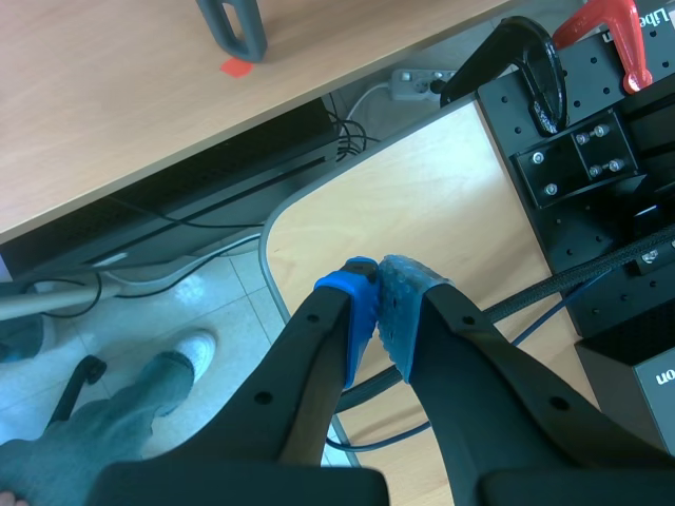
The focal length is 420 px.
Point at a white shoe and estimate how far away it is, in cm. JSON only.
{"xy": [195, 347], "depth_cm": 104.3}
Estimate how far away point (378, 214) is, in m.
0.38
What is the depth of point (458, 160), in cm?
37.8
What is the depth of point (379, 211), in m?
0.38
